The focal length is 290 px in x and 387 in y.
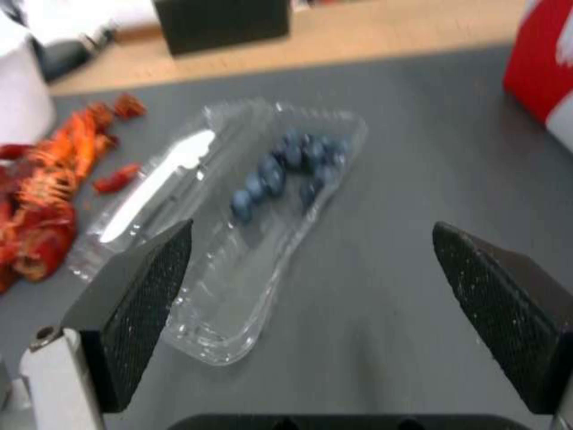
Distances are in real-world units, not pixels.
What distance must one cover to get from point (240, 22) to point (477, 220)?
438mm

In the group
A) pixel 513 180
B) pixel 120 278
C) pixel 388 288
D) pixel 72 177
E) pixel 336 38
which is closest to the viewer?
pixel 120 278

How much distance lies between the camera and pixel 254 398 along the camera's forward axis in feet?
0.547

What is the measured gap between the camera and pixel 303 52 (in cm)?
48.0

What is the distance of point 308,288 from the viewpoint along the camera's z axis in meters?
0.205

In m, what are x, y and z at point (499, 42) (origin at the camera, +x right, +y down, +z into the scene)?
(0.295, -0.182, 0.392)

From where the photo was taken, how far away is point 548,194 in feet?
0.727

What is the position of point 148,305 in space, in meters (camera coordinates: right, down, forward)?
(-0.041, 0.020, 0.086)

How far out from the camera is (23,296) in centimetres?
24.3

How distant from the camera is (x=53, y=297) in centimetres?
23.7

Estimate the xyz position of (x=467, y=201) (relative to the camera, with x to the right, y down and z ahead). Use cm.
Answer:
(14.6, -1.0, 23.0)

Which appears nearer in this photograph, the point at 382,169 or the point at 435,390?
the point at 435,390

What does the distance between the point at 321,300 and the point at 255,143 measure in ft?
0.596

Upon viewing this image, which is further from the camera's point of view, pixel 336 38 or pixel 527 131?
pixel 336 38

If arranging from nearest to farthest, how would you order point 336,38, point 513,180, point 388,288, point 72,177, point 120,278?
1. point 120,278
2. point 388,288
3. point 513,180
4. point 72,177
5. point 336,38

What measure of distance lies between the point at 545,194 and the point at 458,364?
0.144 meters

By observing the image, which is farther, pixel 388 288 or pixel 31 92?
pixel 31 92

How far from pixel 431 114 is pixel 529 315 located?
279mm

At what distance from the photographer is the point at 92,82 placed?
54.7 centimetres

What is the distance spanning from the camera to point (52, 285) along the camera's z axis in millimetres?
245

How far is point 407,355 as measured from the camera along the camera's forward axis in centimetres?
16.8

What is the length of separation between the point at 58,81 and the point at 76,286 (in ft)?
1.642

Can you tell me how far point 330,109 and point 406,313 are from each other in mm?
223
